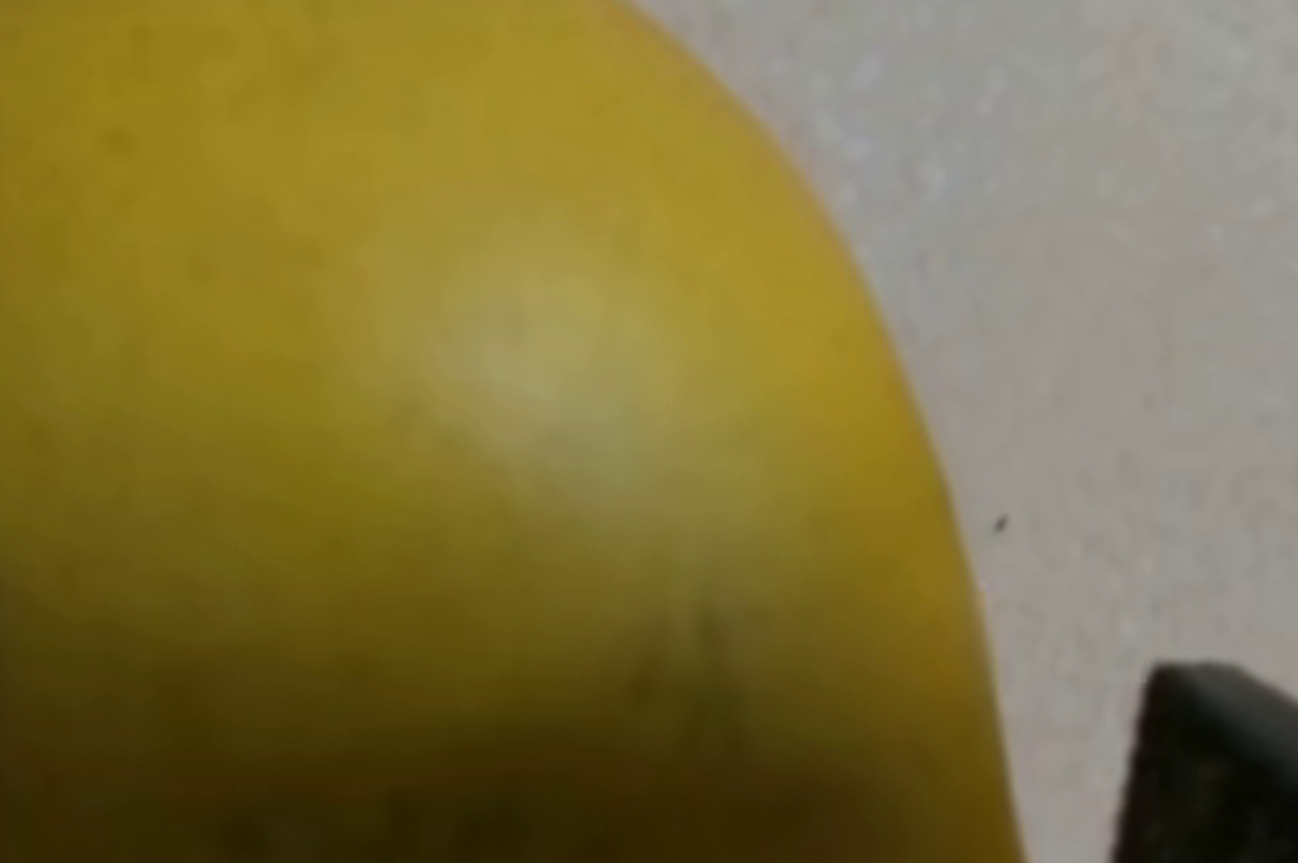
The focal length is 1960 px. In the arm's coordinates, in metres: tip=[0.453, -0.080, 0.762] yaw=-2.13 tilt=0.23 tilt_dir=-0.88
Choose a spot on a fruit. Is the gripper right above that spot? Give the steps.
Fruit: pixel (407, 520)
Spot straight below the gripper: (420, 815)
Error right in the image ≈ -0.005 m
Error up in the image ≈ 0.027 m
Image right, in the arm's axes = (cos(yaw), sin(yaw)) = (cos(-2.13), sin(-2.13)) = (-0.531, -0.848)
Image up, in the arm's axes = (-sin(yaw), cos(yaw)) = (0.848, -0.531)
Move = error right * image right + error up * image up = -0.005 * (-0.531, -0.848) + 0.027 * (0.848, -0.531) = (0.026, -0.010) m
New position = tip + move = (0.453, -0.080) + (0.026, -0.010) = (0.479, -0.090) m
Distance to move = sqrt(0.026^2 + (-0.010)^2) = 0.028 m
Lined up (within 0.02 m)? 0.028 >= 0.02, so no
